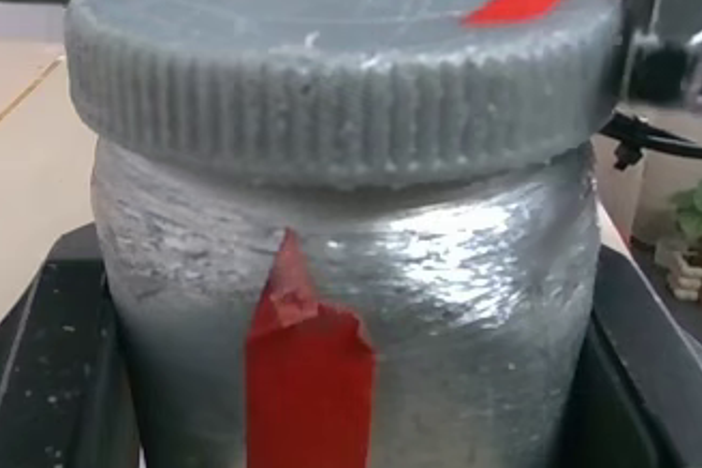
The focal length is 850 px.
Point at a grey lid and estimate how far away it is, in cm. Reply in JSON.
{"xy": [312, 59], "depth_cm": 5.5}
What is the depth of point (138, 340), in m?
0.071
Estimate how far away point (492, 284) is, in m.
0.060
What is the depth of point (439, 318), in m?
0.060
